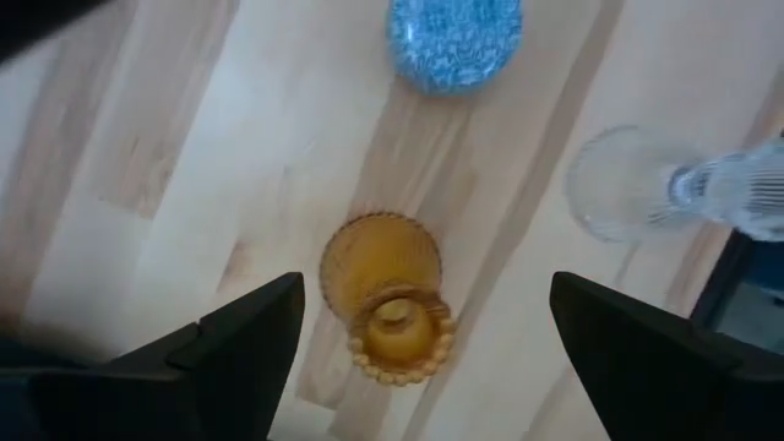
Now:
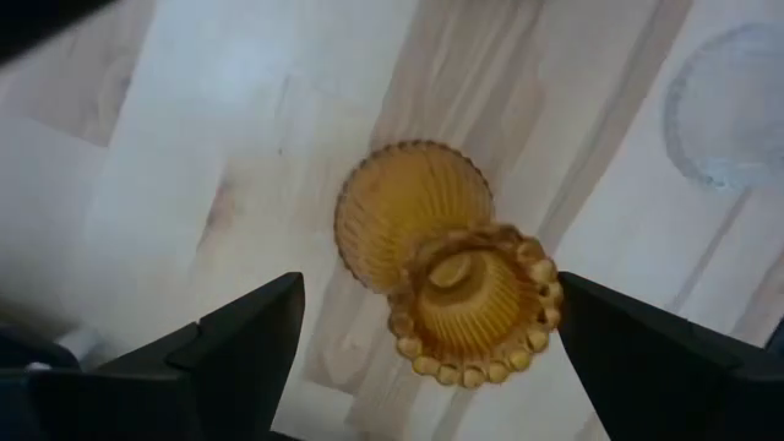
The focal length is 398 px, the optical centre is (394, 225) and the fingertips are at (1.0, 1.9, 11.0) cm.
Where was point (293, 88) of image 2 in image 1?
[290, 173]
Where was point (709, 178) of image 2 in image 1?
[606, 238]
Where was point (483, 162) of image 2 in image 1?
[431, 226]
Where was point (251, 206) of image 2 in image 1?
[257, 260]
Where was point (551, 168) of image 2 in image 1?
[482, 233]
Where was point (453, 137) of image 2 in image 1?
[408, 209]
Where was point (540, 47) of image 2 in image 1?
[471, 143]
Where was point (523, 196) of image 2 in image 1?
[463, 251]
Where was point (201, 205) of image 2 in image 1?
[219, 260]
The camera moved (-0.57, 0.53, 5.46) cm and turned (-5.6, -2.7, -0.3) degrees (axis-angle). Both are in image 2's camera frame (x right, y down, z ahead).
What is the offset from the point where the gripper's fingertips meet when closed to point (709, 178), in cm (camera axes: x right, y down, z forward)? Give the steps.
Same point in image 1: (606, 238)
Lens distortion: small
With the camera's turn undone = (606, 238) rotated by (5.6, 2.7, 0.3) degrees = (631, 200)
Disparity in x = 631 - 709 = -78 px
Pixels from centre = 631 - 394 = 237 px
Depth = (focal length * move right - pixels from centre * move ahead) / disparity = (398 * (-0.57) - 237 * 5.46) / (-78) = (-226.86 - 1294.02) / (-78) = -1520.88 / (-78) = 19.5 cm
Right of the camera ~ 15.7 cm
Down from the camera ~ -2.3 cm
From the fingertips = (right, down, depth) - fingertips = (15.7, -2.3, 19.5) - (1.0, 1.9, 11.0) = (14.7, -4.2, 8.5) cm
Between the fingers? no
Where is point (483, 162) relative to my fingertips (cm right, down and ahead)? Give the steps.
Same point in image 1: (431, 226)
Lens distortion: small
With the camera's turn undone = (431, 226) rotated by (5.6, 2.7, 0.3) degrees = (450, 187)
Disparity in x = 450 - 483 = -33 px
Pixels from centre = 450 - 394 = 56 px
Depth = (focal length * move right - pixels from centre * move ahead) / disparity = (398 * (-0.57) - 56 * 5.46) / (-33) = (-226.86 - 305.76) / (-33) = -532.62 / (-33) = 16.1 cm
Right of the camera = (x - centre x) * depth / focal length = (483 - 394) * 16.1 / 398 = 3.6 cm
Down from the camera = (y - centre y) * depth / focal length = (162 - 225) * 16.1 / 398 = -2.5 cm
From the fingertips = (right, down, depth) - fingertips = (3.6, -2.5, 16.1) - (1.0, 1.9, 11.0) = (2.6, -4.4, 5.1) cm
Between the fingers? no
